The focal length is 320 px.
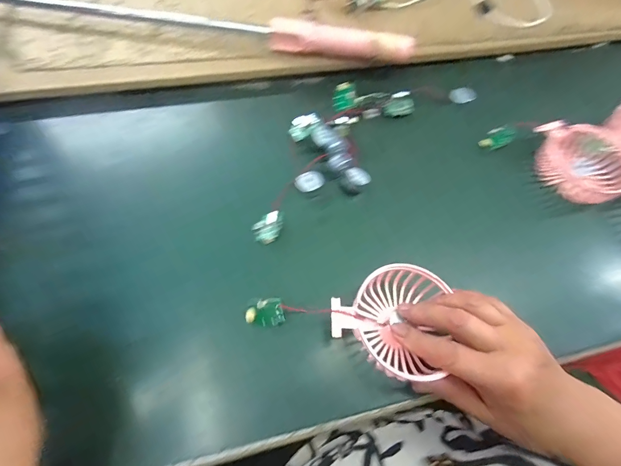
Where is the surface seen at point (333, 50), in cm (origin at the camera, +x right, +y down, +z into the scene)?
(2.8, -22.0, 38.4)

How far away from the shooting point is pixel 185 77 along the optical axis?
383 mm

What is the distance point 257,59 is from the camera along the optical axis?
0.394 m

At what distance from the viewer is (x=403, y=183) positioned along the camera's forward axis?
554 mm

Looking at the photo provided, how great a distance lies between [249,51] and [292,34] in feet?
0.185

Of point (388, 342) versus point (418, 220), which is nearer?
point (388, 342)

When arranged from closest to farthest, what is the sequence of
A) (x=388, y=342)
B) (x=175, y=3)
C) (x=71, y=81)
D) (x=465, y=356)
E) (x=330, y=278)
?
1. (x=465, y=356)
2. (x=388, y=342)
3. (x=71, y=81)
4. (x=175, y=3)
5. (x=330, y=278)

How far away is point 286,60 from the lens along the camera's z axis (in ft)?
1.295

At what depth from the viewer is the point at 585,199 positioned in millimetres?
334

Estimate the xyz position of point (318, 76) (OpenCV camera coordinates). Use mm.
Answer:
(11, -202, 413)

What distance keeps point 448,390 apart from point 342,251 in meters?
0.408

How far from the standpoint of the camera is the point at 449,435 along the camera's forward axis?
30.1 cm

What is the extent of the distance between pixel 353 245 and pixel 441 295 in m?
0.363

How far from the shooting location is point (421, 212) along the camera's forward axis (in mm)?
552

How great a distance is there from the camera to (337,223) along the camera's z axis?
0.626 m

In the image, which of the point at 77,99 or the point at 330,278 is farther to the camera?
the point at 330,278

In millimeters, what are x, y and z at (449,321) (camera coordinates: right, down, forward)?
(101, 64, 231)

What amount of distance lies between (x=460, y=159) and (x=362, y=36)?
0.225 meters

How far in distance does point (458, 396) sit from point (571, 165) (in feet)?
0.948

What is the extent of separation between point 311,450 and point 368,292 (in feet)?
0.759

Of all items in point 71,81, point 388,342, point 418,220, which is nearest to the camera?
point 388,342

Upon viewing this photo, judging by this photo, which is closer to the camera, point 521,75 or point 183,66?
point 183,66

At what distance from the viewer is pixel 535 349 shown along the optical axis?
8.89 inches
